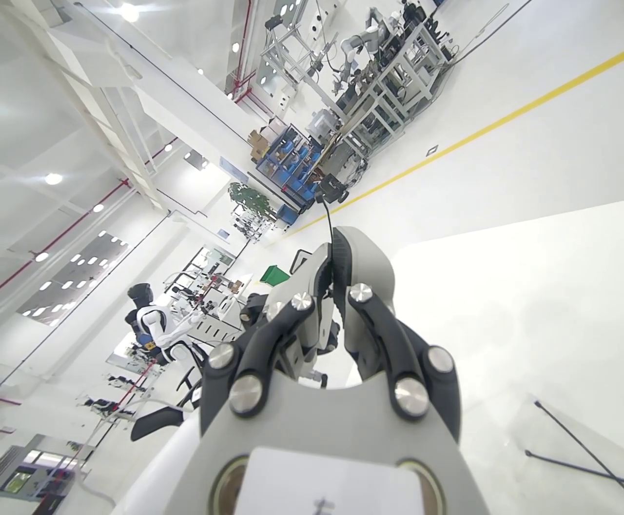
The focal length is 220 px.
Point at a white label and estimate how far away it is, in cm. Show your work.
Position in the image: (331, 482)
Edge pixels: (243, 481), (420, 481)
Apparent span = 420 − 243 = 177 px
Physical span ≈ 3.6 cm
Distance from the camera = focal length × physical span ÷ apparent span = 220 × 3.6 ÷ 177 = 4.5 cm
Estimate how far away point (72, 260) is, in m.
5.208
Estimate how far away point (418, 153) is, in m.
2.570
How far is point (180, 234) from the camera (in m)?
6.082
